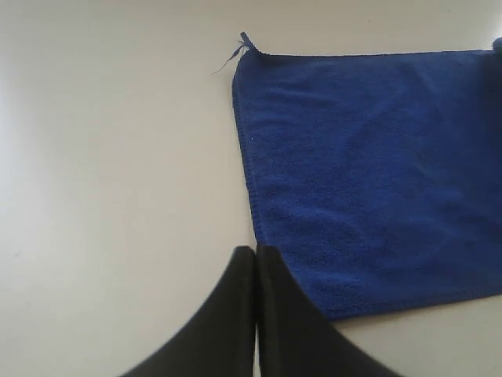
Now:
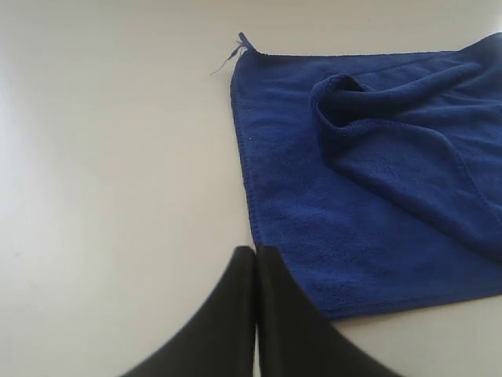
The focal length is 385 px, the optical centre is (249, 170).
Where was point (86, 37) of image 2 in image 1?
[88, 38]
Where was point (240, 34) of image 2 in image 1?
[242, 33]
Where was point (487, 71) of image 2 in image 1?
[489, 71]
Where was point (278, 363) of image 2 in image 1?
on the gripper
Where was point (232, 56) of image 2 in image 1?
[234, 55]
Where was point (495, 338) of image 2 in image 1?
[500, 338]
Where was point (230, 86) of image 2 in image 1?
[232, 86]
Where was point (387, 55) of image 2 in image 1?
[389, 55]
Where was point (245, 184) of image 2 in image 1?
[247, 184]
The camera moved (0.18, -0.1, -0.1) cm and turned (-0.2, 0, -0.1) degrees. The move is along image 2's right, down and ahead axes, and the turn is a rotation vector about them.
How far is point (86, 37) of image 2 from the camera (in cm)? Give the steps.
Match in image 1: (88, 38)
Lens distortion: small
With the camera's turn undone = (88, 38) rotated by (0.2, 0, 0.1) degrees = (88, 36)
Shift in x = 88 - 86 = 2 px, too small to triangulate
Depth by eye ≈ 45.2 cm
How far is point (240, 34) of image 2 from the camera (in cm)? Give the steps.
Match in image 1: (242, 33)
Lens distortion: small
With the camera's turn undone = (242, 33) rotated by (0.2, 0, 0.1) degrees = (242, 31)
Shift in y = 31 - 34 = -3 px, too small to triangulate
Depth by eye ≈ 47.3 cm
